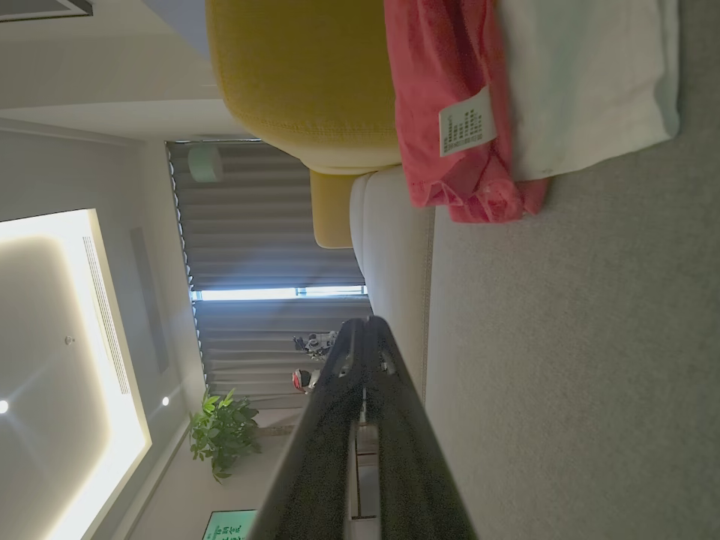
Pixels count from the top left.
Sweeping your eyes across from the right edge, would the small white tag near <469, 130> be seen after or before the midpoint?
before

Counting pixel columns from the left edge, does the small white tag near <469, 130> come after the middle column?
yes

